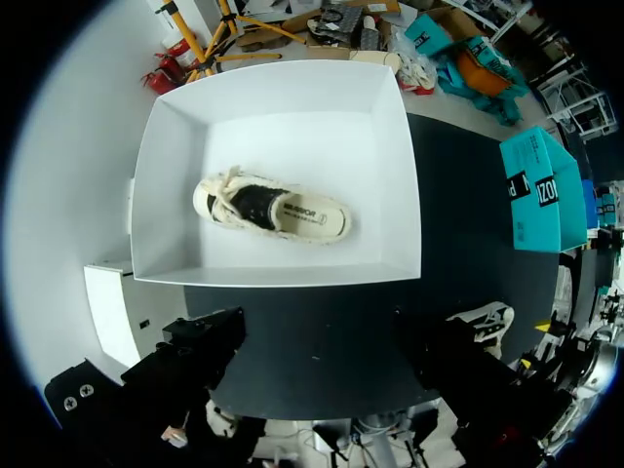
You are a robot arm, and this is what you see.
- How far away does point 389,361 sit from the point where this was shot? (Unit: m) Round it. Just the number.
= 0.35
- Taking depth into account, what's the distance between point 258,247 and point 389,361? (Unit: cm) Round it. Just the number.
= 34
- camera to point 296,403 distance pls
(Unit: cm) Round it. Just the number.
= 35
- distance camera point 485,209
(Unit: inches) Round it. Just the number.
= 14
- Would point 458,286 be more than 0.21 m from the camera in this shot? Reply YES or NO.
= YES
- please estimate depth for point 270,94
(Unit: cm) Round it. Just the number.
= 28
